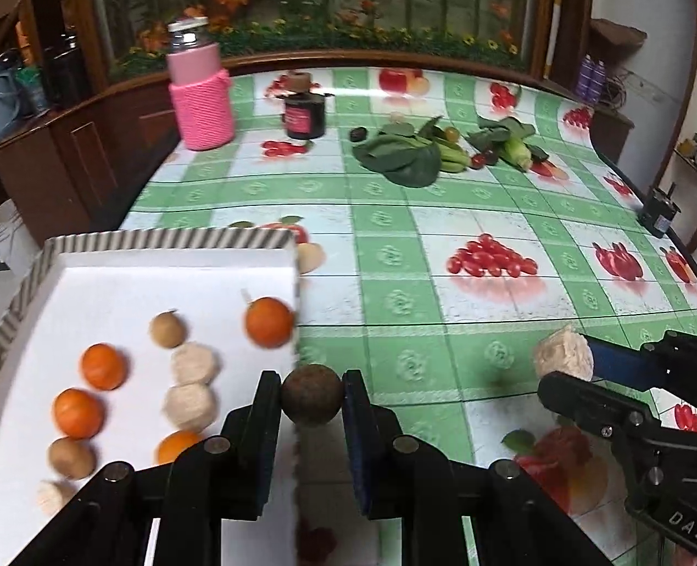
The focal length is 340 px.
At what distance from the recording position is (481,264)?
0.928ft

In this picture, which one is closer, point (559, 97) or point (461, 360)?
point (461, 360)

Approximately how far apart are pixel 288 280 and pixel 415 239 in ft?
0.40

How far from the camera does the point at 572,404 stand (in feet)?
0.37

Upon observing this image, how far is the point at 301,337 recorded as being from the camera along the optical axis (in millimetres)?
225

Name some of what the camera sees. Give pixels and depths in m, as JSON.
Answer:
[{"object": "white tray", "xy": [123, 285], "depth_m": 0.231}, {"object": "orange", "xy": [269, 323], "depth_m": 0.198}, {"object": "pink-covered jar", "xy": [200, 99], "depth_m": 0.354}, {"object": "dark jar", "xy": [305, 118], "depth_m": 0.409}, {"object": "small dark brown round fruit", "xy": [311, 393], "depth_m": 0.108}]

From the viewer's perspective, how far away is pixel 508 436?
181mm

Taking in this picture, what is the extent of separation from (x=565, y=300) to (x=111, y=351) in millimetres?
358

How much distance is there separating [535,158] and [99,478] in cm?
57.2

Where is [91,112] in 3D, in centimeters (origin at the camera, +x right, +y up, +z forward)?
(-97.6, 69.0, 91.6)

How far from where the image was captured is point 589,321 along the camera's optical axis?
0.25 m

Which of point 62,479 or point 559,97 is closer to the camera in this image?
point 62,479

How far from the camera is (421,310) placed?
247 millimetres

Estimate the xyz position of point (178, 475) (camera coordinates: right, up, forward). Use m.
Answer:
(-0.038, -0.044, 0.061)

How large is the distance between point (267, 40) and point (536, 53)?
3.716ft

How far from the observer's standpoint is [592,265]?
0.30 meters

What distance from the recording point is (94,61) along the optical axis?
79.7 cm

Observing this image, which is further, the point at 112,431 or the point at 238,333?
the point at 238,333
